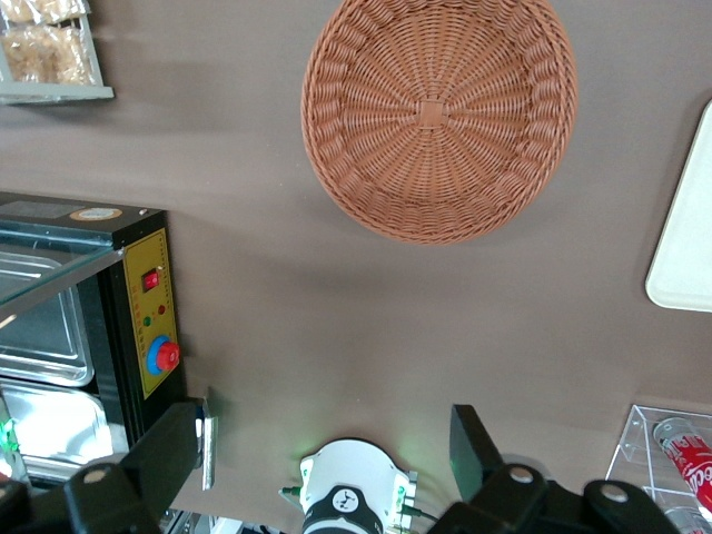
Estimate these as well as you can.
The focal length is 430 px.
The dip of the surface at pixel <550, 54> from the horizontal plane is 62°.
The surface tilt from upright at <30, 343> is 88°.
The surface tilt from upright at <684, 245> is 89°.
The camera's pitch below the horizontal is 66°.
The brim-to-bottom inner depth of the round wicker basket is 4.2 cm.
